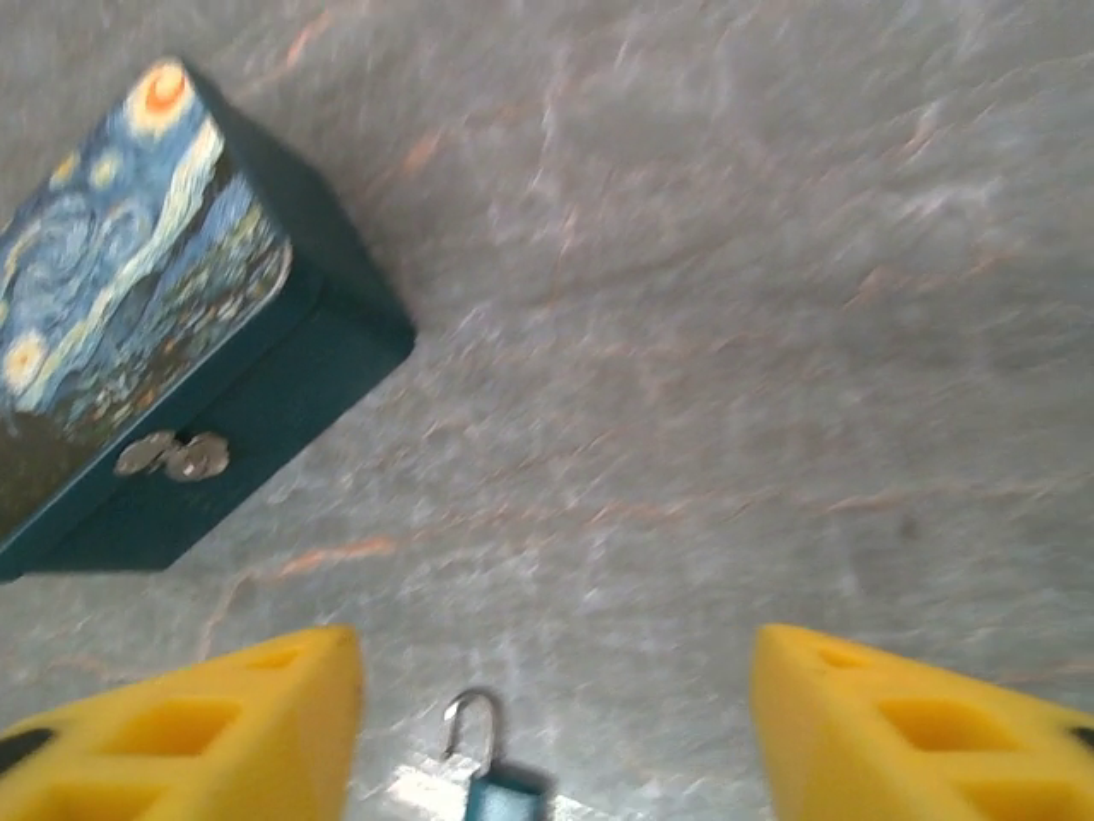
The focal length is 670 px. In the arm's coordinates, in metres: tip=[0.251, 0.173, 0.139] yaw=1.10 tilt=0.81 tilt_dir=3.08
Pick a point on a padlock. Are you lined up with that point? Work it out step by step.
Padlock: at (506, 791)
Spot straight below the gripper: (715, 621)
Gap right in the picture ≈ -0.068 m
Gap up in the picture ≈ -0.052 m
Picture right, in the arm's axes = (cos(yaw), sin(yaw)) = (cos(1.10), sin(1.10)) = (0.454, 0.891)
Picture up, in the arm's axes = (-sin(yaw), cos(yaw)) = (-0.891, 0.454)
Move = gap right * picture right + gap up * picture up = -0.068 * (0.454, 0.891) + (-0.052) * (-0.891, 0.454) = (0.015, -0.084) m
Goal = tip + move = (0.251, 0.173) + (0.015, -0.084) = (0.266, 0.089) m
Length of the move = sqrt(0.015^2 + (-0.084)^2) = 0.085 m
Lined up (within 0.02 m)? 0.085 >= 0.02, so no
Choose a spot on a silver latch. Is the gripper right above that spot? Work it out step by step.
Silver latch: at (195, 460)
Spot straight below the gripper: (715, 621)
Gap right in the picture ≈ -0.174 m
Gap up in the picture ≈ 0.054 m
Picture right, in the arm's axes = (cos(yaw), sin(yaw)) = (cos(1.10), sin(1.10)) = (0.454, 0.891)
Picture up, in the arm's axes = (-sin(yaw), cos(yaw)) = (-0.891, 0.454)
Move = gap right * picture right + gap up * picture up = -0.174 * (0.454, 0.891) + 0.054 * (-0.891, 0.454) = (-0.127, -0.131) m
Goal = tip + move = (0.251, 0.173) + (-0.127, -0.131) = (0.124, 0.042) m
Length of the move = sqrt((-0.127)^2 + (-0.131)^2) = 0.182 m
Lined up (within 0.02 m)? 0.182 >= 0.02, so no
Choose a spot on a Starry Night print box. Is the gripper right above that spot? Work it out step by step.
Starry Night print box: at (199, 312)
Spot straight below the gripper: (715, 621)
Gap right in the picture ≈ -0.142 m
Gap up in the picture ≈ 0.095 m
Picture right, in the arm's axes = (cos(yaw), sin(yaw)) = (cos(1.10), sin(1.10)) = (0.454, 0.891)
Picture up, in the arm's axes = (-sin(yaw), cos(yaw)) = (-0.891, 0.454)
Move = gap right * picture right + gap up * picture up = -0.142 * (0.454, 0.891) + 0.095 * (-0.891, 0.454) = (-0.149, -0.083) m
Goal = tip + move = (0.251, 0.173) + (-0.149, -0.083) = (0.102, 0.090) m
Length of the move = sqrt((-0.149)^2 + (-0.083)^2) = 0.171 m
Lined up (within 0.02 m)? 0.171 >= 0.02, so no
